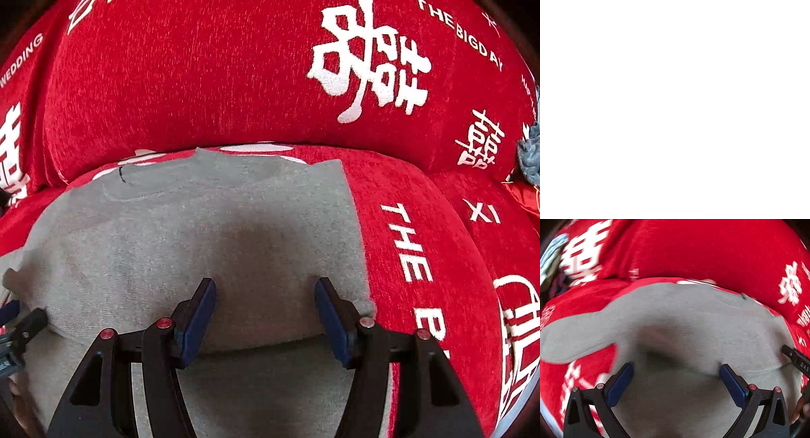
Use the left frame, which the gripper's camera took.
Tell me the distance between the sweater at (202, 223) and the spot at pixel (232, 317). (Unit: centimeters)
Around 8.5 cm.
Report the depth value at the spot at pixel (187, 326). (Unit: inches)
Around 3.0 in.
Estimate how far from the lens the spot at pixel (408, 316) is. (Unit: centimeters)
Around 11.8 cm.
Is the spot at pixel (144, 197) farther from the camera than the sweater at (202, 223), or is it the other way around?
The spot at pixel (144, 197).
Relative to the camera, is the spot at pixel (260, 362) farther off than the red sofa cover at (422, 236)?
No.
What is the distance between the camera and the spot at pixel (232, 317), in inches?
Around 4.7 in.
